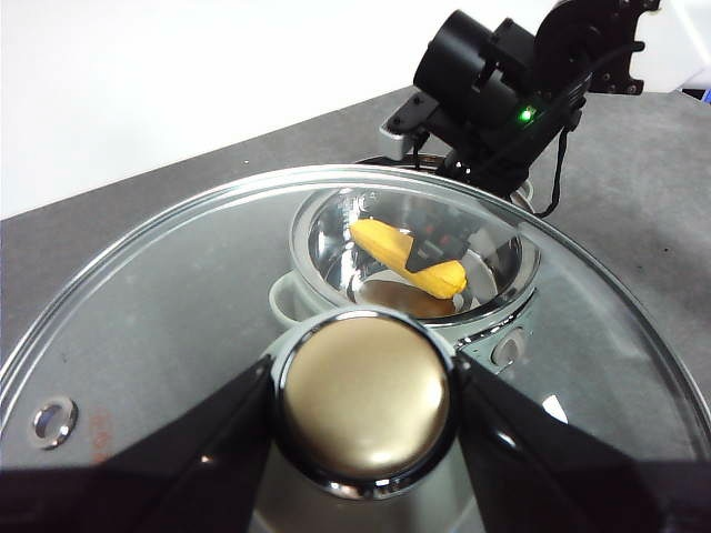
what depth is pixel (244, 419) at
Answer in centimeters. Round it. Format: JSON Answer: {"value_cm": 10}
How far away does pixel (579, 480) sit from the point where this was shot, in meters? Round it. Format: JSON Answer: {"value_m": 0.07}
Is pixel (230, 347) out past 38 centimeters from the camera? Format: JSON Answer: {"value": false}
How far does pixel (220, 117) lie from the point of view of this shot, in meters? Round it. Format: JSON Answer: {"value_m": 0.79}
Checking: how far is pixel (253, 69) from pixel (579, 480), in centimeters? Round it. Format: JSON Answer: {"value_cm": 81}
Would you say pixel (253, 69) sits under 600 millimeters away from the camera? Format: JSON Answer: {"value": false}
